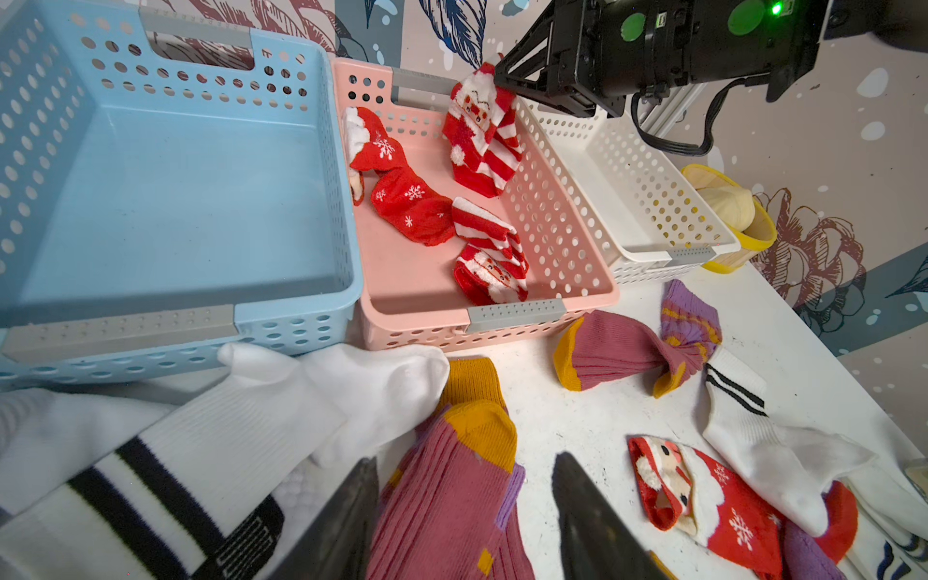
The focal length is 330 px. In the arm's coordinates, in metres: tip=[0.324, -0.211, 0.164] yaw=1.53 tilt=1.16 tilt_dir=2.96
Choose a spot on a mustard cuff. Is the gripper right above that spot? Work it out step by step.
Mustard cuff: at (474, 380)
Going straight down, the gripper lands at: (392, 512)
Error right in the image ≈ 0.058 m
Error up in the image ≈ 0.088 m
Image right, in the arm's axes = (cos(yaw), sin(yaw)) = (cos(1.53), sin(1.53)) = (0.041, 0.999)
Image up, in the arm's axes = (-sin(yaw), cos(yaw)) = (-0.999, 0.041)
Move = error right · image right + error up · image up = 0.058 · (0.041, 0.999) + 0.088 · (-0.999, 0.041) = (-0.086, 0.062) m
New position = tip + move = (0.324, -0.211) + (-0.086, 0.062) = (0.238, -0.149) m
Distance to move = √((-0.086)² + 0.062²) = 0.106 m
Lined up (within 0.02 m)? 0.106 ≥ 0.02, so no
